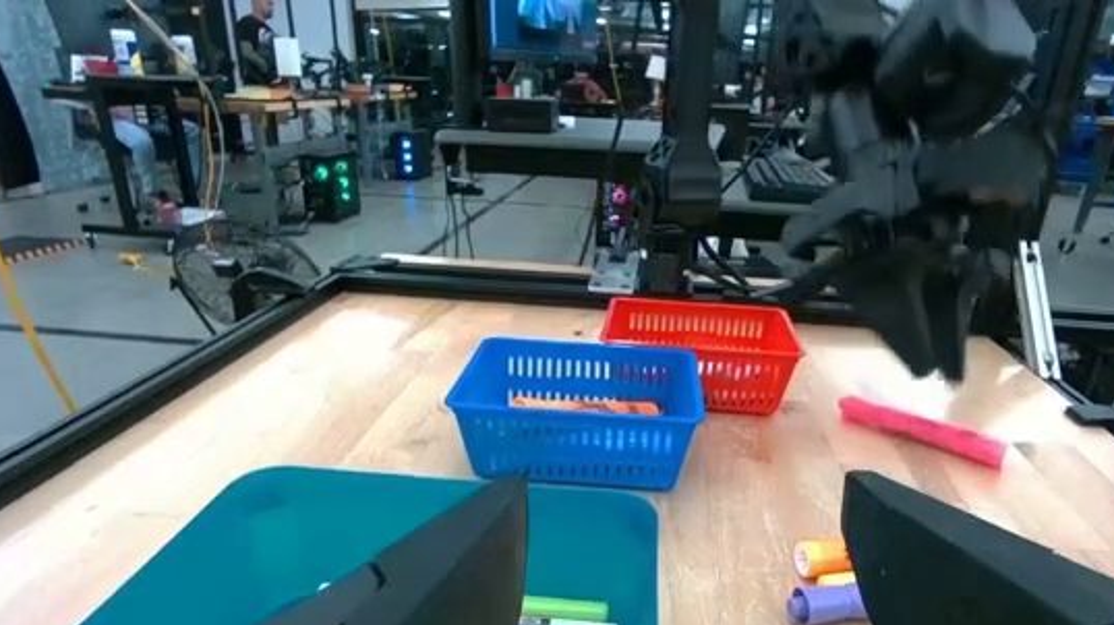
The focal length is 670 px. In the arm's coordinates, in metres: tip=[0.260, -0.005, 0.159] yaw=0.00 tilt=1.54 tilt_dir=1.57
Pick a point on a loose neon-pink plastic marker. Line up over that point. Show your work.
Loose neon-pink plastic marker: pixel (920, 431)
Spot straight below the gripper: below the image
Gap right in the image ≈ 0.217 m
Gap up in the image ≈ 0.348 m
Image right, in the arm's axes = (cos(yaw), sin(yaw)) = (cos(0.00), sin(0.00)) = (1.000, 0.000)
Image up, in the arm's axes = (-sin(yaw), cos(yaw)) = (0.000, 1.000)
Move = gap right · image right + gap up · image up = 0.217 · (1.000, 0.000) + 0.348 · (0.000, 1.000) = (0.217, 0.348) m
Target = tip + move = (0.260, -0.005) + (0.217, 0.348) = (0.477, 0.343) m
Distance to move = √(0.217² + 0.348²) = 0.410 m
Lined up to begin with (within 0.02 m)? 0.410 ≥ 0.02, so no
